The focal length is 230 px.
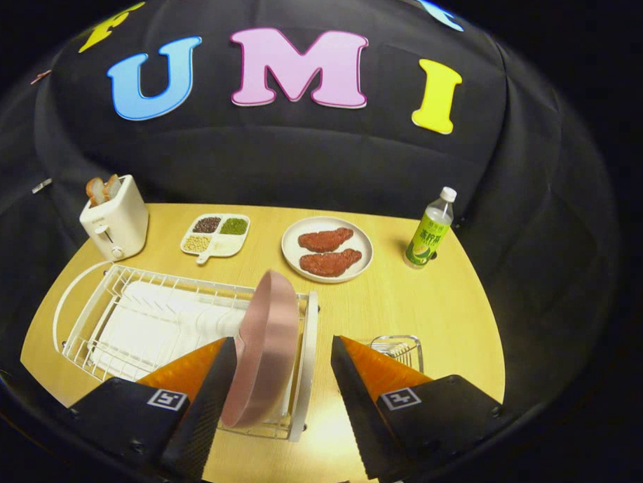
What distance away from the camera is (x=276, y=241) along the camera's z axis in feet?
1.724

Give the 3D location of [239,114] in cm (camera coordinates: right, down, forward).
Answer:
(-20.8, -40.2, 51.0)

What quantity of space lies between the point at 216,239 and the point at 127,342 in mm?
329

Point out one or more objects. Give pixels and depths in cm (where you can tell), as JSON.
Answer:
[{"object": "small wire basket", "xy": [398, 348]}, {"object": "green bottle", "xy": [430, 229], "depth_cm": 42.7}, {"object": "white toaster", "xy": [114, 222], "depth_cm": 34.5}, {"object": "pink plate", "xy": [267, 345]}, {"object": "white wire dish rack", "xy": [142, 316]}, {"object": "wooden table", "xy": [437, 316], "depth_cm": 40.1}]

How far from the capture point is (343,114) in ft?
1.779

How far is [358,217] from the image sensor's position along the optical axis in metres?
0.635

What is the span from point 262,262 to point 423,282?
35.7 cm

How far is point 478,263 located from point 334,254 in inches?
29.01

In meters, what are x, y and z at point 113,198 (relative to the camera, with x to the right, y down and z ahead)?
(-0.487, -0.127, 0.372)

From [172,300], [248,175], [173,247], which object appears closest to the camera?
[172,300]

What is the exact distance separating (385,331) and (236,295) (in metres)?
0.279

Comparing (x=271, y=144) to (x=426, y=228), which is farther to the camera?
(x=271, y=144)

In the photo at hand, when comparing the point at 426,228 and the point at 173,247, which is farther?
the point at 173,247

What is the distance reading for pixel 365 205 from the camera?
764mm

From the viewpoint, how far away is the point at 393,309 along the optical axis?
1.345ft

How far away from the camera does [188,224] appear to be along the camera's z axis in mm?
547

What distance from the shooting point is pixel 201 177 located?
2.052 feet

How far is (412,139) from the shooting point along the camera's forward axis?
0.607m
